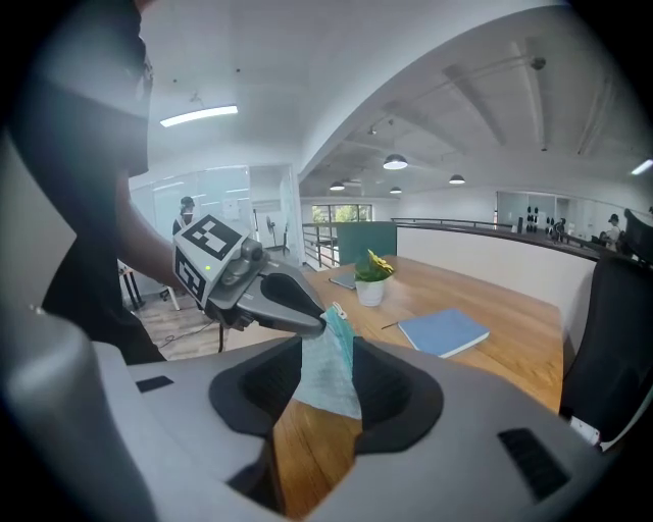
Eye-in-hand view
The spot at pixel (303, 160) has a depth from the camera of 2.765 meters.
Measured from the camera, the spot at pixel (187, 284) is 0.140 meters away.
Comparing the spot at pixel (432, 246) with the spot at pixel (232, 213), the object at greater depth is the spot at pixel (232, 213).
In this image, the depth of the spot at pixel (365, 269) is roughly 0.473 meters.
Between the spot at pixel (189, 268) and the spot at pixel (368, 173), the lens is nearest to the spot at pixel (189, 268).
The actual distance between the spot at pixel (303, 160) and the spot at pixel (432, 246) is close to 3.000 meters.
